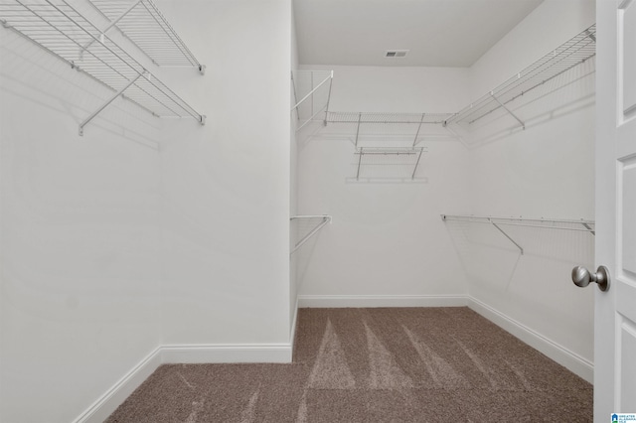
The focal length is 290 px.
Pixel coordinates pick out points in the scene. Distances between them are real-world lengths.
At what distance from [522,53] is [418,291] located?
218cm

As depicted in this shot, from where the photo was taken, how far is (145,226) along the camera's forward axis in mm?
1690

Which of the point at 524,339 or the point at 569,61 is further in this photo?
the point at 524,339

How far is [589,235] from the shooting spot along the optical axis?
5.53 ft

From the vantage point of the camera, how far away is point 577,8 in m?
1.77

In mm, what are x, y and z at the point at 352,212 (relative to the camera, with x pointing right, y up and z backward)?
(337, -15, -2893)

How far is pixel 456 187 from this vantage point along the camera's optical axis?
293 centimetres

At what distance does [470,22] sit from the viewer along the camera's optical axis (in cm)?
226

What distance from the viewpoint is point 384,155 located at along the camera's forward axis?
2.89 metres

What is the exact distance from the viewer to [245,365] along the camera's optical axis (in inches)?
71.4

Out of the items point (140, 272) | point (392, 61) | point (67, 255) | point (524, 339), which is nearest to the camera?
point (67, 255)

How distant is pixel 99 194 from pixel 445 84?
9.83ft

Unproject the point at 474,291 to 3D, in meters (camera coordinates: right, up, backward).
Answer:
(1.50, -0.77, -2.83)

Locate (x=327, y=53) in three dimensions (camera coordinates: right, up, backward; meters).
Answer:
(0.09, 1.43, -2.67)

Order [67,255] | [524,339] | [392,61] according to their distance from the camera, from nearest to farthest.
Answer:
1. [67,255]
2. [524,339]
3. [392,61]

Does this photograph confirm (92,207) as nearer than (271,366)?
Yes

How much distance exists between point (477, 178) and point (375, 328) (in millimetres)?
1692

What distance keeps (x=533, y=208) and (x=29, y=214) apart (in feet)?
9.02

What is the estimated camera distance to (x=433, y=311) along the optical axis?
2783 millimetres

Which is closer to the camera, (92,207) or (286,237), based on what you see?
(92,207)

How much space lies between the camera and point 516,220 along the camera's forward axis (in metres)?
2.25

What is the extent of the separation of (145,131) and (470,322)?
2.82 metres

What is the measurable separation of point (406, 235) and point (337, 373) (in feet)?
5.19
